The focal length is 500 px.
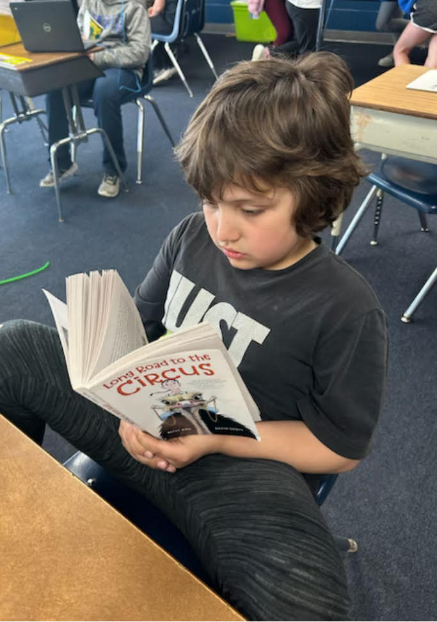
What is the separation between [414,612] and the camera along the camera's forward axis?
1.02 metres

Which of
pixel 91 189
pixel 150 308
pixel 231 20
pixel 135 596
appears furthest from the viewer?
pixel 231 20

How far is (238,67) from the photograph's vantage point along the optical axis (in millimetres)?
681

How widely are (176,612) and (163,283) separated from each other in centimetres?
57

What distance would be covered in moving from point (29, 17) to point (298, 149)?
6.30 feet

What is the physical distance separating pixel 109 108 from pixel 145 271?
93cm

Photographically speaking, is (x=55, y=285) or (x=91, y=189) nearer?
(x=55, y=285)

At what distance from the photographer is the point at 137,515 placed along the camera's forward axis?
701mm

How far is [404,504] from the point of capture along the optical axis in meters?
1.21

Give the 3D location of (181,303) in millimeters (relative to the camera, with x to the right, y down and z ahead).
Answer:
(-61, -12, 822)

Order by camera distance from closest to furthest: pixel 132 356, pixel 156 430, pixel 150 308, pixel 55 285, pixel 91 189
1. pixel 132 356
2. pixel 156 430
3. pixel 150 308
4. pixel 55 285
5. pixel 91 189

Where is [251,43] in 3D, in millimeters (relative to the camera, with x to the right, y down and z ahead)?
(330, -2663, 4945)

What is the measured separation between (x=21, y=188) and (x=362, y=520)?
2373 millimetres

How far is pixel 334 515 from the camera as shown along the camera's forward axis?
1.20 meters

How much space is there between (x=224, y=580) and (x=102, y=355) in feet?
0.93

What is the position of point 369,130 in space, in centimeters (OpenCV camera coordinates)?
(45, -54, 148)

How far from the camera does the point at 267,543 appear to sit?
54 cm

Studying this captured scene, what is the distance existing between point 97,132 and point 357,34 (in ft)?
11.7

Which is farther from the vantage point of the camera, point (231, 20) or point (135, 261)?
point (231, 20)

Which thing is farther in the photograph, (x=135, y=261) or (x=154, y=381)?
(x=135, y=261)

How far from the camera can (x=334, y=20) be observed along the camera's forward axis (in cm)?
483

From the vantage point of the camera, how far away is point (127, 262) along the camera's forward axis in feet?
6.91

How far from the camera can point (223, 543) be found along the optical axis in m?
0.58
